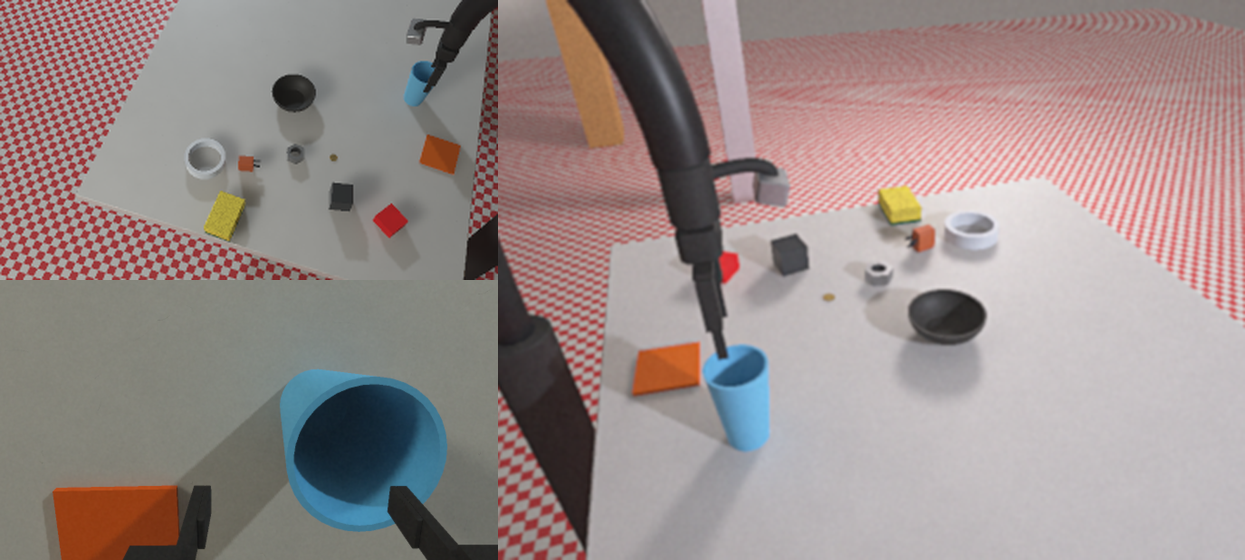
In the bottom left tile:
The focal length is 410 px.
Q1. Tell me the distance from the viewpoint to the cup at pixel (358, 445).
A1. About 0.235 metres from the camera.

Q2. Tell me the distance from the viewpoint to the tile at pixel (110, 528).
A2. About 0.278 metres from the camera.

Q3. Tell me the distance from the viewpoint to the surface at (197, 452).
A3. About 0.274 metres from the camera.

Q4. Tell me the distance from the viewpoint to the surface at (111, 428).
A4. About 0.267 metres from the camera.

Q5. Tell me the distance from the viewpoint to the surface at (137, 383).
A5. About 0.261 metres from the camera.

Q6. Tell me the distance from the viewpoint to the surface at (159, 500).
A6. About 0.274 metres from the camera.

